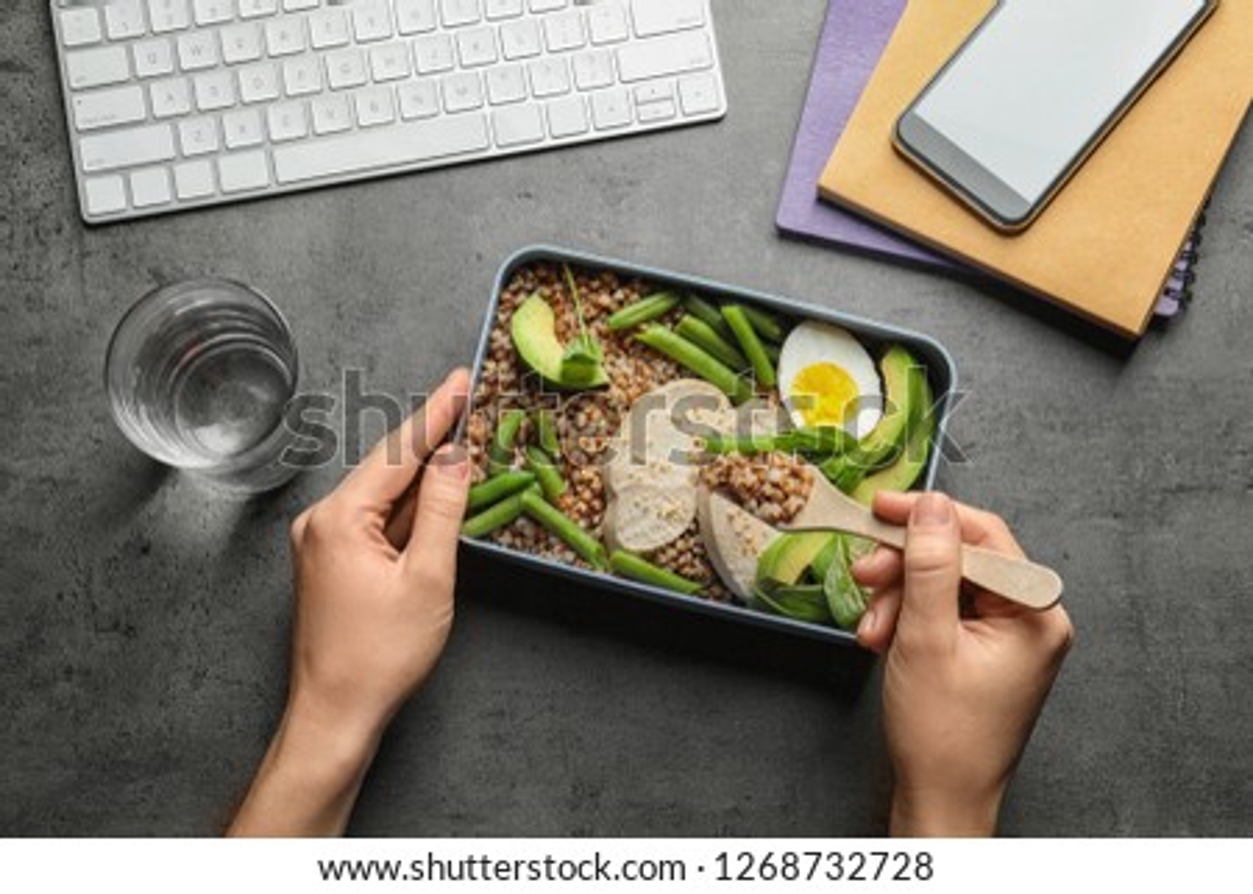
the glass of water at pixel (207, 382) camera range = 95.3 cm
the avocado slice at pixel (909, 452) distance from lens = 90.7 cm
depth at the keyboard key at pixel (382, 149) = 94.3 cm
the green bean at pixel (783, 444) depth = 91.0 cm
estimated 3D distance, the keyboard key at pixel (382, 149) to the meal prep container at pixel (719, 291) = 15.9 cm
range to the boiled egg half at pixel (828, 380) = 90.9 cm
